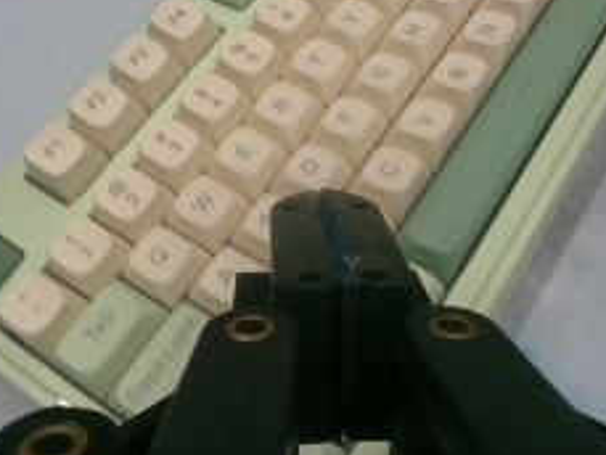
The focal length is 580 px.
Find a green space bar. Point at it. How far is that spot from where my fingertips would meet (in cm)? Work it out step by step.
Where the fingertips would meet: at (314, 253), depth ≈ 10.8 cm
Green space bar: at (453, 212), depth ≈ 14.5 cm
Forward = object depth − fingertip depth = 14.5 − 10.8 = 3.7 cm
Right of the fingertips ≈ 3.7 cm
Down from the fingertips ≈ -1.2 cm
Straight-line distance = √(forward² + right² + down²) = √(3.7² + 3.7² + (-1.2)²) = 5.4 cm
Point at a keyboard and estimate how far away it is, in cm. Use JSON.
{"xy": [406, 83], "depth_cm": 16.4}
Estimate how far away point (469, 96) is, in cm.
15.9
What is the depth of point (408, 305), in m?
0.086
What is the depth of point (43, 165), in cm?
16.0
